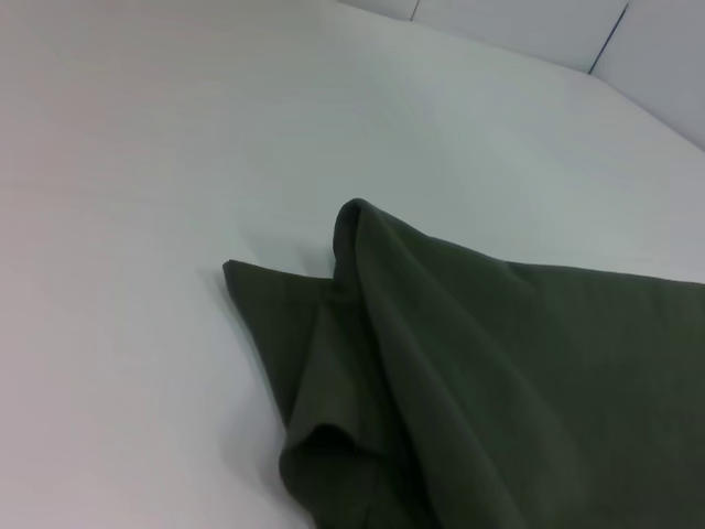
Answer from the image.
Question: Let me know the depth of the spot at 71,487. (Unit: inches) Format: JSON
Answer: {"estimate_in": 8.4}

Question: Let me know the depth of the spot at 131,367. (Unit: inches) Format: JSON
Answer: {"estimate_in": 10.2}

Question: Let me know the depth of the spot at 660,483. (Unit: inches) Format: JSON
Answer: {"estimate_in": 12.4}

Question: Let me know the depth of the spot at 485,507. (Unit: inches) Format: JSON
Answer: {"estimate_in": 9.3}

Question: Let me know the depth of the spot at 212,441. (Unit: inches) Format: JSON
Answer: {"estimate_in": 9.7}

